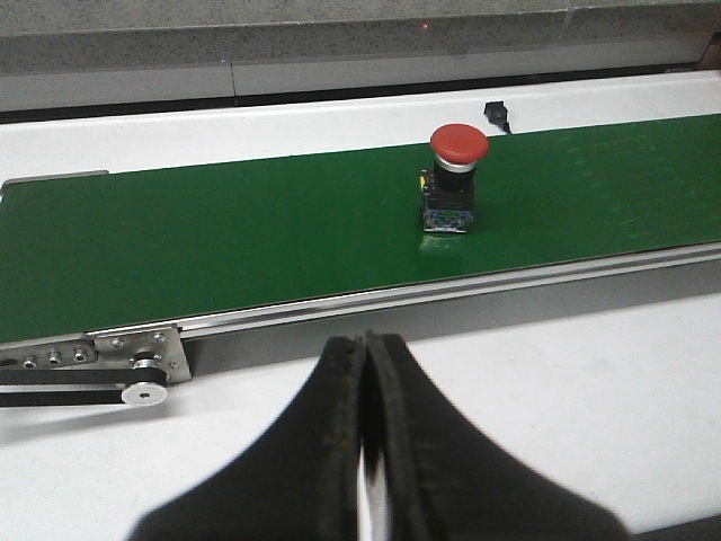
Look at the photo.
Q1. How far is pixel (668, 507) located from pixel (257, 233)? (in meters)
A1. 0.324 m

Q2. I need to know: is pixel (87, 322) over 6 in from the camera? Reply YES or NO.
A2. YES

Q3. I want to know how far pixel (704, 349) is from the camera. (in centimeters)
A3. 42.8 cm

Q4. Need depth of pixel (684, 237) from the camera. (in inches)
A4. 16.1 in

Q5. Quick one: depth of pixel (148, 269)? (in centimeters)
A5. 37.4 cm

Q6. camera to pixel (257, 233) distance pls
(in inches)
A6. 15.8 in

